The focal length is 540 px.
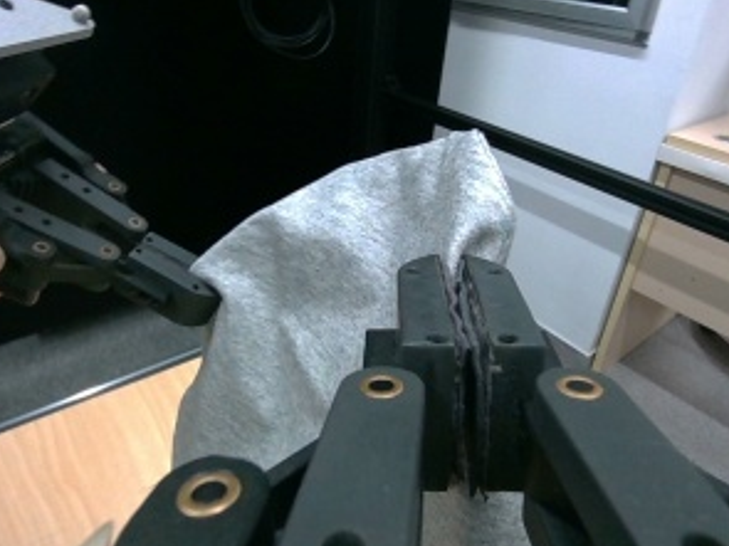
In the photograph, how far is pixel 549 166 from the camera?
1080 mm

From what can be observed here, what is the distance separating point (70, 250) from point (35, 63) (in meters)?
0.070

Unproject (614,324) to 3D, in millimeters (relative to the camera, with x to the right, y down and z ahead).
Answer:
(687, 143, 1427)

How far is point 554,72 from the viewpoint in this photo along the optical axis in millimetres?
1323

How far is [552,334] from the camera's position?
158.2 centimetres

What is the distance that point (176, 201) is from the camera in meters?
1.474

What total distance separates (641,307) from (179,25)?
142.2cm

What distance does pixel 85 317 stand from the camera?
5.329 feet

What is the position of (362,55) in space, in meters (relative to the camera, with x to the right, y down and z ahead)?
(-0.004, -0.569, 1.398)

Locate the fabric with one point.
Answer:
(352, 292)

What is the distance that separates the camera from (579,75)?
127.4cm

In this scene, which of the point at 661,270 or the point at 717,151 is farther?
the point at 661,270

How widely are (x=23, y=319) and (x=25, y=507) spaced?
3.746 ft

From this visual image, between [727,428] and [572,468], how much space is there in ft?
5.486

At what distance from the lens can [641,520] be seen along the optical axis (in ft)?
0.153

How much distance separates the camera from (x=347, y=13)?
1.440 metres

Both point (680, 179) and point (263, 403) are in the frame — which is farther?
point (680, 179)

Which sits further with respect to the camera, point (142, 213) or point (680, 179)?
point (142, 213)
